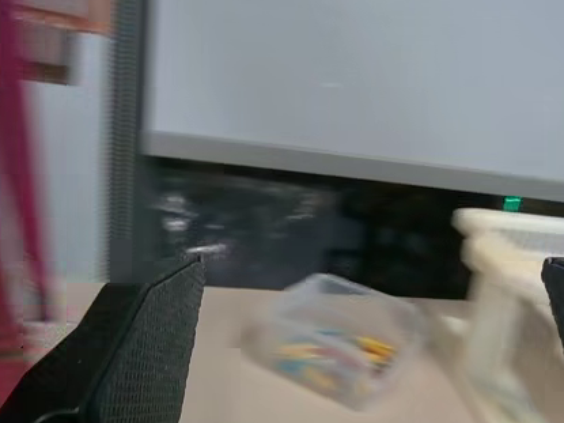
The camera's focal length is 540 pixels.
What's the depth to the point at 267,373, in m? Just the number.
0.389
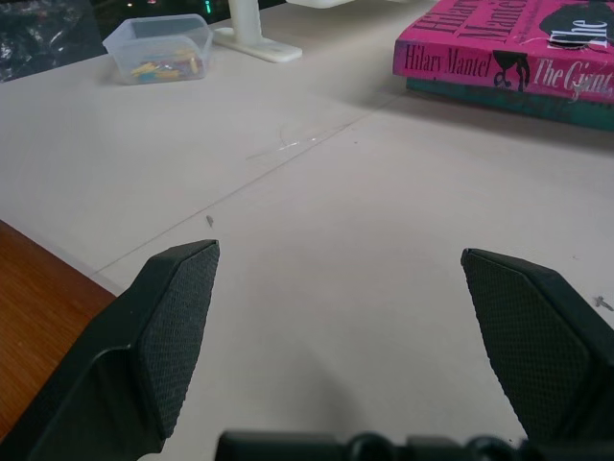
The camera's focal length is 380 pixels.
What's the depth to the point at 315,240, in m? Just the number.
0.212
